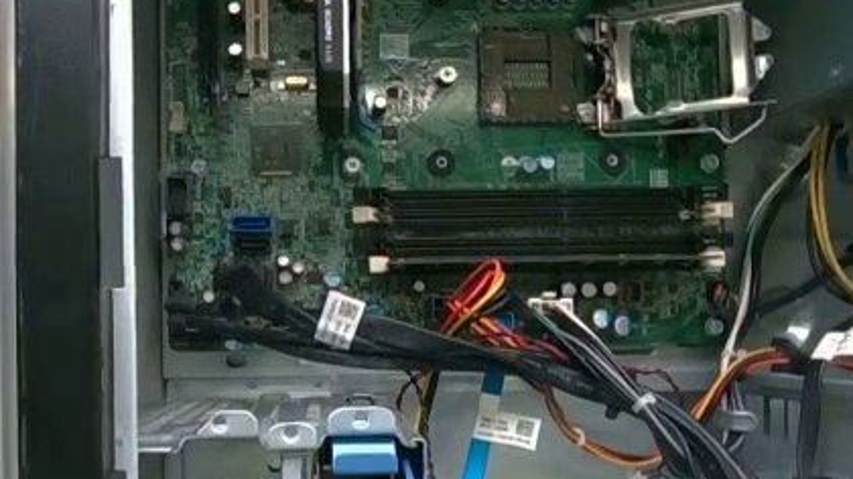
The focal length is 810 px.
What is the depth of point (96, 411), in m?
0.190
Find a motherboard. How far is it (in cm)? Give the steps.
Position in the image: (407, 100)
Edge pixels: (167, 81), (732, 81)
Size in the image = 732 - 167 = 565 px
True size ≈ 24.1 cm
Distance = focal length * true size / size in the image = 810 * 24.1 / 565 = 34.6 cm
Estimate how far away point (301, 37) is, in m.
0.349
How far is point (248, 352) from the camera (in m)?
0.357
